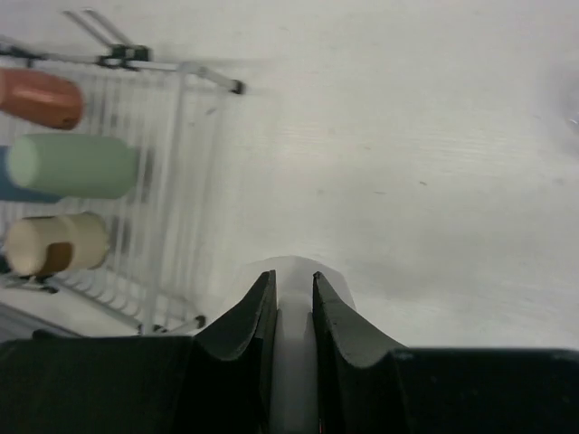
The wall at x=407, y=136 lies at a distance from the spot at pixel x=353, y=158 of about 57 millimeters.
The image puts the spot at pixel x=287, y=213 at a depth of 401 millimeters.
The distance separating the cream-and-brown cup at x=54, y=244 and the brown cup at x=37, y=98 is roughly 169 millimeters.
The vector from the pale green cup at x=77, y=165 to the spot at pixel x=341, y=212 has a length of 281 millimeters.
